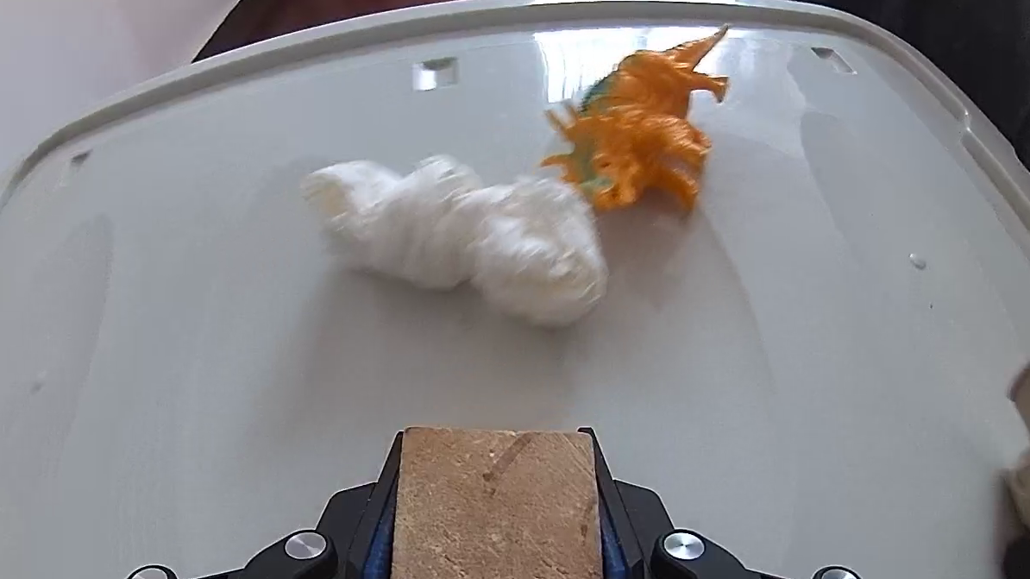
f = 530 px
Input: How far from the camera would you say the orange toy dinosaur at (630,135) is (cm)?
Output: 15.9 centimetres
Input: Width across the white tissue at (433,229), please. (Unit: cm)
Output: 3.5 centimetres
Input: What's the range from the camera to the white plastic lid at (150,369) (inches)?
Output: 6.0 inches
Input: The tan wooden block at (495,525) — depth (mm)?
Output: 80 millimetres
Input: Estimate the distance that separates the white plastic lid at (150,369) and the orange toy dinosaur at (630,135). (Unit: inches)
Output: 7.0 inches
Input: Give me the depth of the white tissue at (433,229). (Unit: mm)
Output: 150 millimetres
